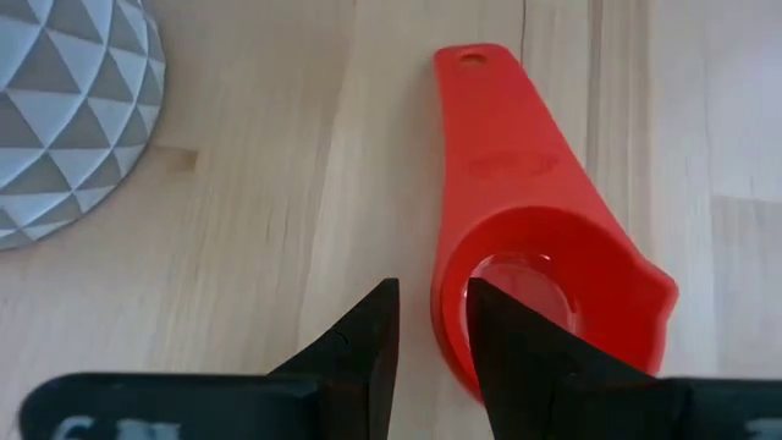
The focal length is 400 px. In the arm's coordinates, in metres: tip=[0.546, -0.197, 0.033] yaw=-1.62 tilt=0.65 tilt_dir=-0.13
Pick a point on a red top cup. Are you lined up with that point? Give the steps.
Red top cup: pixel (555, 267)
Going straight down, the gripper lands at: (420, 303)
Gap right in the image ~ 0.046 m
Gap up in the image ~ 0.011 m
Image right, in the arm's axes = (cos(yaw), sin(yaw)) = (cos(-1.62), sin(-1.62)) = (-0.049, -0.999)
Image up, in the arm's axes = (-sin(yaw), cos(yaw)) = (0.999, -0.049)
Move = gap right * image right + gap up * image up = 0.046 * (-0.049, -0.999) + 0.011 * (0.999, -0.049) = (0.009, -0.046) m
Target = tip + move = (0.546, -0.197) + (0.009, -0.046) = (0.555, -0.243) m
Length of the move = sqrt(0.009**2 + (-0.046)**2) = 0.047 m
Lined up (within 0.02 m)? 0.047 >= 0.02, so no
